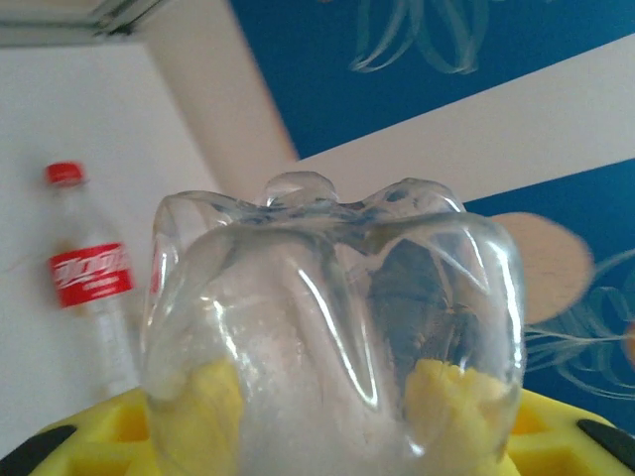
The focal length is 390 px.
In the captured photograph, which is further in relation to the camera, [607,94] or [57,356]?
[607,94]

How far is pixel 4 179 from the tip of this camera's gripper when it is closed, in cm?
38.5

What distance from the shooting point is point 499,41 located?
1.340 ft

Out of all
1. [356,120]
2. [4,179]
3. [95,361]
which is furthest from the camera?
[356,120]

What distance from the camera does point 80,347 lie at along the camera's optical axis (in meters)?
0.36

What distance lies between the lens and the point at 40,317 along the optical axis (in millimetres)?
342

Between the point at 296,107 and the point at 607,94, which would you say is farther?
the point at 296,107

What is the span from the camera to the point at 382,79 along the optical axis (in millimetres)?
465

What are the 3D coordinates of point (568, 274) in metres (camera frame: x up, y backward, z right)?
(-0.047, -0.490, 0.317)

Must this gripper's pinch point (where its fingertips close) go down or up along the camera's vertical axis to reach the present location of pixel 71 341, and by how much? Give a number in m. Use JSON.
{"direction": "down", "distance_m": 0.062}

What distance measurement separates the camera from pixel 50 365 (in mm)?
339

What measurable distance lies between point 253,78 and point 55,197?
28.1cm

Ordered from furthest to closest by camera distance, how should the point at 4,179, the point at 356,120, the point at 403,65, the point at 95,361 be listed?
the point at 356,120 → the point at 403,65 → the point at 95,361 → the point at 4,179

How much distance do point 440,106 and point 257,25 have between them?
24.8 centimetres

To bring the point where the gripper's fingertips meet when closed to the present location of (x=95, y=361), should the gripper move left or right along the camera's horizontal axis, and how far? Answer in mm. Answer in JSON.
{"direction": "left", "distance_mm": 217}

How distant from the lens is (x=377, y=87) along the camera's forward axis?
47.1cm

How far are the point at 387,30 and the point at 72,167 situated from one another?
0.36 metres

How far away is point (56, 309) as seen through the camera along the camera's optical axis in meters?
0.35

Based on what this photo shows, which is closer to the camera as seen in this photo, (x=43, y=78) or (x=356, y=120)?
(x=43, y=78)

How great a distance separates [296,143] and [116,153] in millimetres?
225

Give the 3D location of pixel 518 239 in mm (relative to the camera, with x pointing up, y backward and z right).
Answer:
(-3, -492, 254)

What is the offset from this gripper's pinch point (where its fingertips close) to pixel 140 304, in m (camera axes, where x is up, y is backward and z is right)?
(-0.040, -0.335, -0.198)

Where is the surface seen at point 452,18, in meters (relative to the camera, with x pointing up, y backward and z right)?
(0.235, -0.414, 0.144)

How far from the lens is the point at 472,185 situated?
1.585ft

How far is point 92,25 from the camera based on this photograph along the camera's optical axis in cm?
49.5

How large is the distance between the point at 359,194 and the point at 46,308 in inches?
14.94

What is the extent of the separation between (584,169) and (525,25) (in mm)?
169
